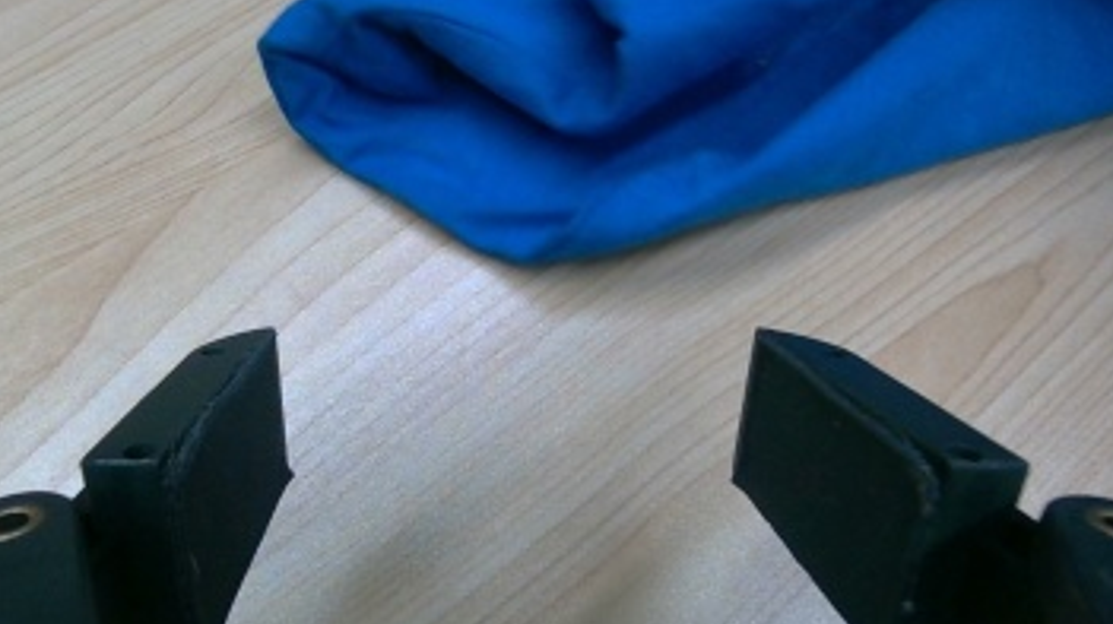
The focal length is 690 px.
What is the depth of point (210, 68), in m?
0.18
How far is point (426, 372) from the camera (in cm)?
14.1
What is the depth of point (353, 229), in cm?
15.8
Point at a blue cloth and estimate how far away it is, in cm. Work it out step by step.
Location: (581, 121)
Edge pixels: (293, 126), (1067, 126)
Size in the image = 1067 - 293 = 774 px
Real size ≈ 18.5 cm
Depth = focal length × real size / size in the image = 690 × 18.5 / 774 = 16.5 cm
